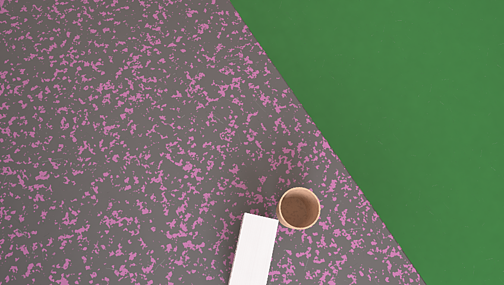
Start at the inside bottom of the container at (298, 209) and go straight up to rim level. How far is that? 5.6cm.
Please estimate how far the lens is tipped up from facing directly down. 15°.
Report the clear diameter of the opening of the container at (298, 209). 4.5cm.
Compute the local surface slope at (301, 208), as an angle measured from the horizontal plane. 0°.
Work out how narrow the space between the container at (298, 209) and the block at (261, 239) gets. 0.5cm.
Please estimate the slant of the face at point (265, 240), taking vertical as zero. 90°.
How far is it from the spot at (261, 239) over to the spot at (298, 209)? 8.9cm.
